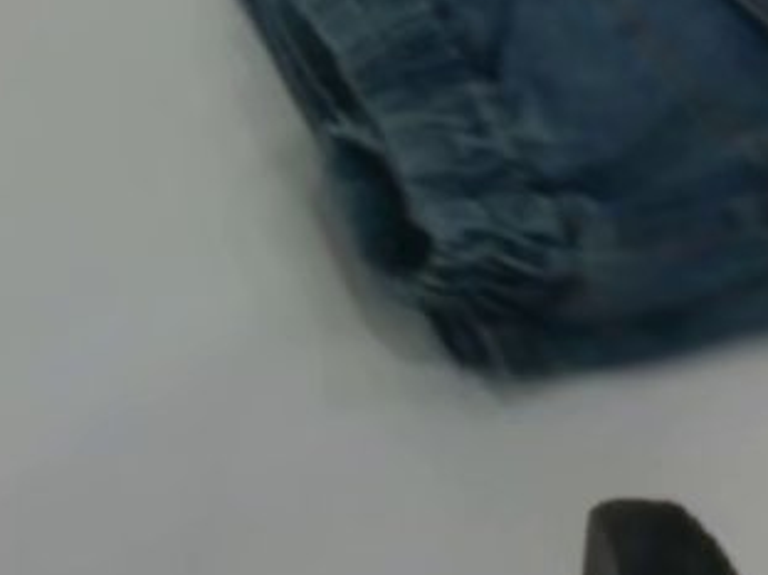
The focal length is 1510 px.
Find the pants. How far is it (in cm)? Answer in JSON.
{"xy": [672, 60], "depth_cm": 51.0}
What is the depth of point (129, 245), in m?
0.508
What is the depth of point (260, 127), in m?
0.531
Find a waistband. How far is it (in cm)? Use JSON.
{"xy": [423, 134], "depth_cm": 48.7}
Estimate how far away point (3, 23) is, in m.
0.550
